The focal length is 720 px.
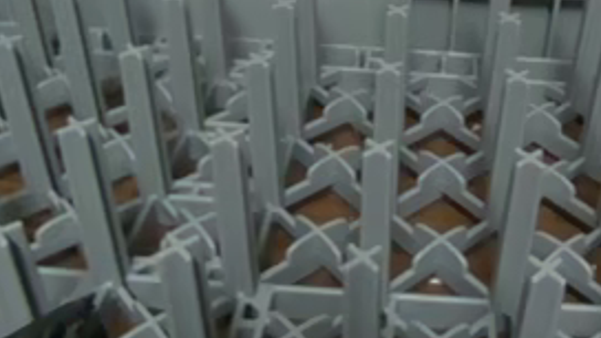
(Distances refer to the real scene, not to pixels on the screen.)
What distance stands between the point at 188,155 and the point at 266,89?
9.7 cm

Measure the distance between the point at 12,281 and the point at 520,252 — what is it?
0.552 ft

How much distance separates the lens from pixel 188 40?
1.216 feet

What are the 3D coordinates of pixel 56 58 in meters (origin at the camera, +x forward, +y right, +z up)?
(0.453, -0.143, 0.067)

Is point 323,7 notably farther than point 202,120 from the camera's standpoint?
Yes

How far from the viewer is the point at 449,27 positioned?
1.461 ft

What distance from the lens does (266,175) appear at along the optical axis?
33.5 centimetres

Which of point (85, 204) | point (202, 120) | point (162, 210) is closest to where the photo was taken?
point (85, 204)

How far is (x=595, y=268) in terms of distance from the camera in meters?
0.313

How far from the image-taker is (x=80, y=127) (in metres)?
0.269

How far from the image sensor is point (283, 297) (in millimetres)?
305

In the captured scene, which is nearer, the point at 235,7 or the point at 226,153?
the point at 226,153

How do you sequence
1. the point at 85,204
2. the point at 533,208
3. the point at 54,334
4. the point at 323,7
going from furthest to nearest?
the point at 323,7, the point at 85,204, the point at 533,208, the point at 54,334

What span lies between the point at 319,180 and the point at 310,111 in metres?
0.070

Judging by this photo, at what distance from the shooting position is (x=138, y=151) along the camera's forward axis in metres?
0.338

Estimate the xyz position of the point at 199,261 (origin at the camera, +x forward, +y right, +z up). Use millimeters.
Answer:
(224, -28, -27)

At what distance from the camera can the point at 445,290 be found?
0.308 metres

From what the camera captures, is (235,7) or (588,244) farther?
(235,7)

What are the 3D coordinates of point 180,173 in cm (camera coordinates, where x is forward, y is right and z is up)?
(38.3, -5.9, -0.1)

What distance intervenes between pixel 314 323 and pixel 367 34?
0.729 feet

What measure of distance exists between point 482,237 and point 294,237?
86 millimetres

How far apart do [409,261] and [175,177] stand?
12.9 centimetres

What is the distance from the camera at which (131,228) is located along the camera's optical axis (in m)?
0.348
